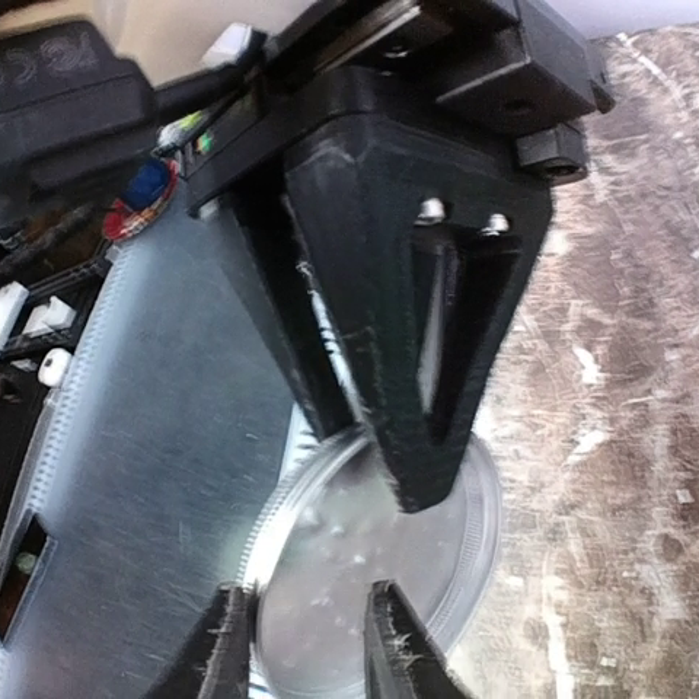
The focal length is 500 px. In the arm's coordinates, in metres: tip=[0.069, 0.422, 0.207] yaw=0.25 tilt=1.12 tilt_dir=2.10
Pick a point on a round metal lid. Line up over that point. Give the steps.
Round metal lid: at (334, 535)
Spot straight below the gripper: (342, 608)
Gap right in the picture: about 0.003 m
Gap up in the picture: about 0.016 m
Picture right, in the arm's axes = (cos(yaw), sin(yaw)) = (cos(0.25), sin(0.25)) = (0.969, 0.247)
Picture up, in the arm's axes = (-sin(yaw), cos(yaw)) = (-0.247, 0.969)
Move = gap right * picture right + gap up * picture up = 0.003 * (0.969, 0.247) + 0.016 * (-0.247, 0.969) = (-0.001, 0.016) m
Target = tip + move = (0.069, 0.422) + (-0.001, 0.016) = (0.068, 0.438) m
Distance to move = sqrt((-0.001)^2 + 0.016^2) = 0.016 m
Lined up already (within 0.02 m)? 0.016 < 0.02, so yes
